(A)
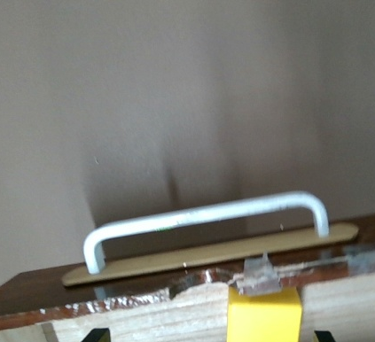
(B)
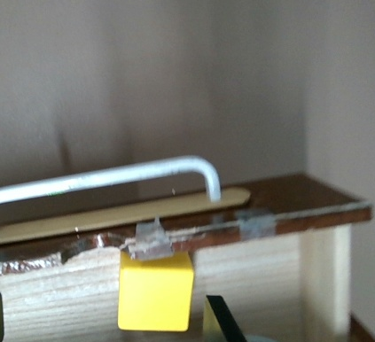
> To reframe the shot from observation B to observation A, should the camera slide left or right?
left
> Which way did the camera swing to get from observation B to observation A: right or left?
left
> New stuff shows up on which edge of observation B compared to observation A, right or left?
right
